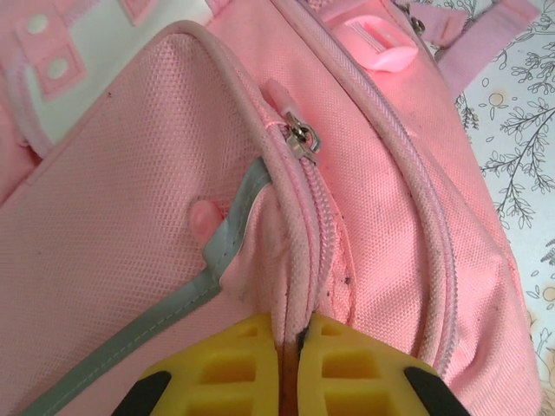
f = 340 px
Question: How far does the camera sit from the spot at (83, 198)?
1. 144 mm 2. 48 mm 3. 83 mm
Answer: 1.

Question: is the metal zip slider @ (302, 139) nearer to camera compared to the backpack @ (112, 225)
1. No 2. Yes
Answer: 2.

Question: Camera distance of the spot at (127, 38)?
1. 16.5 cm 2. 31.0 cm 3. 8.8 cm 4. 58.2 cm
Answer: 1.

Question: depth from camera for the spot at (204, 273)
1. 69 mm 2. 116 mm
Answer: 2.

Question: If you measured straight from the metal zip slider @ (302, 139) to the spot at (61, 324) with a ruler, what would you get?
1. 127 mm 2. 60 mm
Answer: 1.

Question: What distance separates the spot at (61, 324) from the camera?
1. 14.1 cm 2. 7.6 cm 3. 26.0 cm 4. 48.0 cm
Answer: 1.

